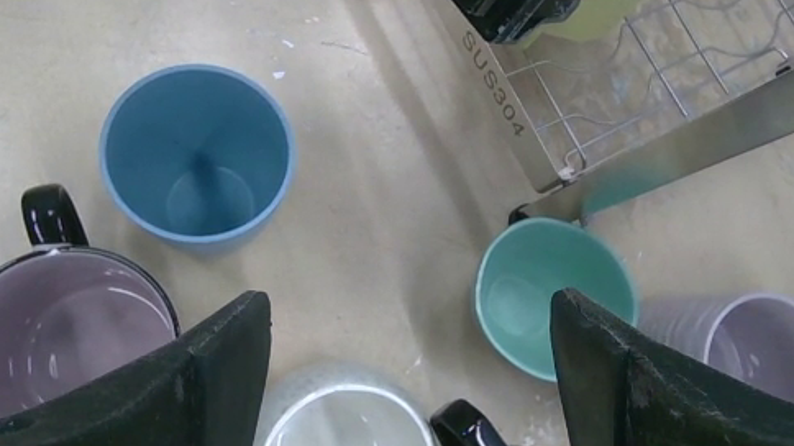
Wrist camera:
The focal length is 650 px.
**Question:** Shove the blue cup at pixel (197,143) away from the green mug at pixel (540,258): does it go left or right in this picture?
**Answer:** left

**Question:** If pixels are streamed from the bottom row upward, does the blue cup arrive after the lilac mug at pixel (69,310)?
**Answer:** yes

**Question:** Seen from the camera, does reaching the green mug at pixel (540,258) from its right put the hand between the lilac mug at pixel (69,310) and the green mug at pixel (540,258)?
**Answer:** no

**Question:** If the wrist rolled 180 degrees so the camera is upside down, would the lilac mug at pixel (69,310) show up to the left or right of the blue cup?
**Answer:** right

